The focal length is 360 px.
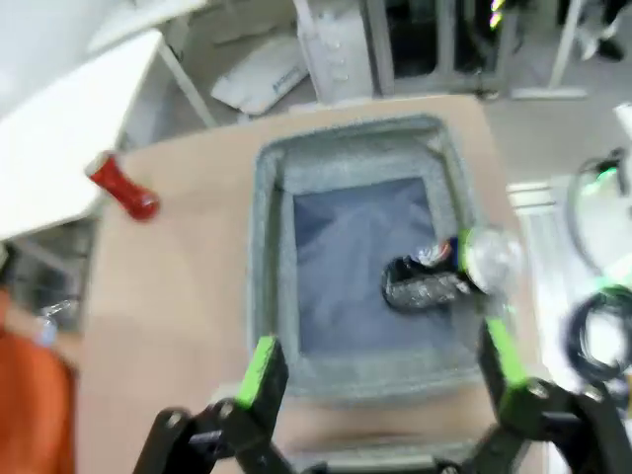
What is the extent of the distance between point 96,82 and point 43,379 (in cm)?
76.6

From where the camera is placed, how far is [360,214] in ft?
1.375

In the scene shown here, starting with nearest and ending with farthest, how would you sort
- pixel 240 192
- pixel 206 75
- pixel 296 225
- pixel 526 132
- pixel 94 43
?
pixel 296 225, pixel 240 192, pixel 94 43, pixel 526 132, pixel 206 75

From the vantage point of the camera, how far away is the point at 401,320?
1.173 ft

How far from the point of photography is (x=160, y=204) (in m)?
0.503

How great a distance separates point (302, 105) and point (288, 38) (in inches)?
25.58

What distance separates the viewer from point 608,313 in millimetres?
405

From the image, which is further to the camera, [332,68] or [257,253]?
[332,68]

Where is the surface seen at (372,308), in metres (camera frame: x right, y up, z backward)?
(0.060, -0.070, -0.369)

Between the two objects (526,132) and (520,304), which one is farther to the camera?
(526,132)

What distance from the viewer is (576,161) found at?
125.7cm

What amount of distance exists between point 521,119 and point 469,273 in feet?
5.050

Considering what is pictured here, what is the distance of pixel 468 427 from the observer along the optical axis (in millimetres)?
304

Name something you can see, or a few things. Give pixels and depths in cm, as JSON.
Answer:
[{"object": "basket", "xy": [265, 248], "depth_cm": 36.5}, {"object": "black can", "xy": [427, 282], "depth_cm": 29.7}]

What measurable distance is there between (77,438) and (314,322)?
38.7cm

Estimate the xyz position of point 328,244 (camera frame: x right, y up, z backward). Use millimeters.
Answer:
(14, -2, -409)

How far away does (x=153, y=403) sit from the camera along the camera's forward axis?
37.8 centimetres

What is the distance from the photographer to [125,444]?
35.9cm
